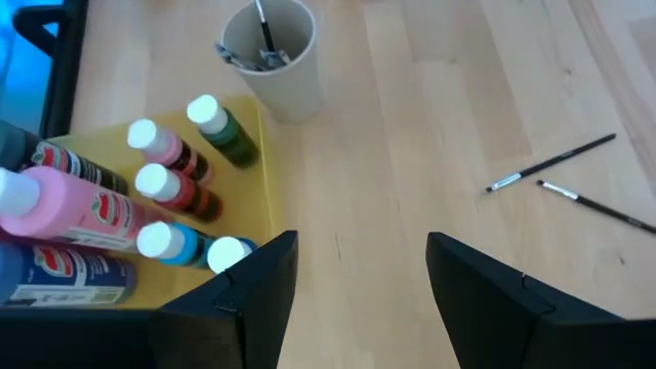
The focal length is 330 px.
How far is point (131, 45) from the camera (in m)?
0.441
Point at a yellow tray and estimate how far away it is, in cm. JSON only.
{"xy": [242, 188], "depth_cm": 35.9}
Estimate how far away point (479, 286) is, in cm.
7.4
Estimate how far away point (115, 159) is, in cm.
36.6
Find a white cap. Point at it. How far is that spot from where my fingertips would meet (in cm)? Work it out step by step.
Where the fingertips would meet: at (361, 245), depth ≈ 11.0 cm
White cap: at (156, 179), depth ≈ 26.0 cm
Ahead = object depth - fingertip depth = 26.0 - 11.0 = 15.0 cm
Right of the fingertips ≈ -14.8 cm
Down from the fingertips ≈ -2.5 cm
Straight-line distance = √(ahead² + right² + down²) = √(15.0² + (-14.8)² + (-2.5)²) = 21.2 cm
